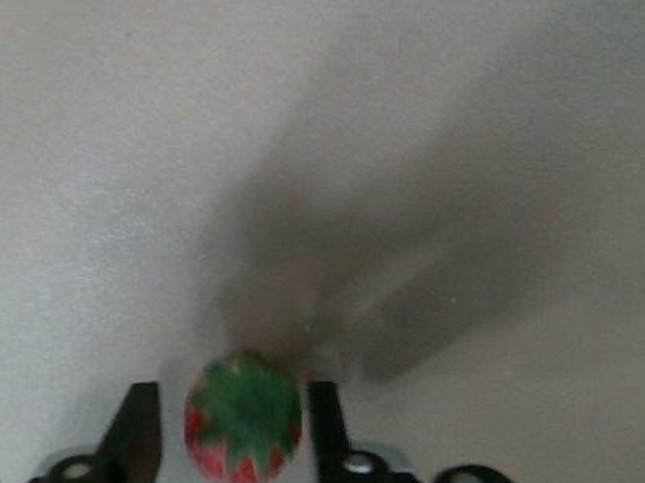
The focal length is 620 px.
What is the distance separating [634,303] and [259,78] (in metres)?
0.106

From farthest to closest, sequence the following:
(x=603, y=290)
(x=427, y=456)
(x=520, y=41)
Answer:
(x=427, y=456) > (x=603, y=290) > (x=520, y=41)

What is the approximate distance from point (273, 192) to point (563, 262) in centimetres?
7.2

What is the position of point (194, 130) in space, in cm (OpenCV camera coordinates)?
(-3.2, -2.8, 15.0)

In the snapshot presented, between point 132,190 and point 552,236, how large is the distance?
0.105 m

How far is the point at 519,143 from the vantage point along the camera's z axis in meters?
0.143

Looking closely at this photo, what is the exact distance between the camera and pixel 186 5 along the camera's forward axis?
0.138 m

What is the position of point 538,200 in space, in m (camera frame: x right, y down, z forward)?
(0.050, -0.010, 0.148)

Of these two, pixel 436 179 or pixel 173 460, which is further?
pixel 173 460

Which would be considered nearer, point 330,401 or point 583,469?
point 330,401

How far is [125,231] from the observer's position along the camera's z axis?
162 millimetres

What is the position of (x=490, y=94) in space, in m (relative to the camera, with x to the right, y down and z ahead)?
(0.038, -0.033, 0.139)

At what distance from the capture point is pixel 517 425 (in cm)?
17.2

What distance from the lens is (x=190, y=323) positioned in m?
0.171

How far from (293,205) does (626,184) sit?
77 millimetres

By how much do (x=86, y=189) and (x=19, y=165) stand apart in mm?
20

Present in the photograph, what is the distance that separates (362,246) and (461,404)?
0.172 ft

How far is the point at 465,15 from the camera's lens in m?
0.131

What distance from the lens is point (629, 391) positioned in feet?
0.541

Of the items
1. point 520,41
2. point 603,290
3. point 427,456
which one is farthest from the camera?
point 427,456

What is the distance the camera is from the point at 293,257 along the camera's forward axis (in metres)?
0.160

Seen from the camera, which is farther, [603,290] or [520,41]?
[603,290]

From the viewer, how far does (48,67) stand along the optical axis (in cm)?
14.7
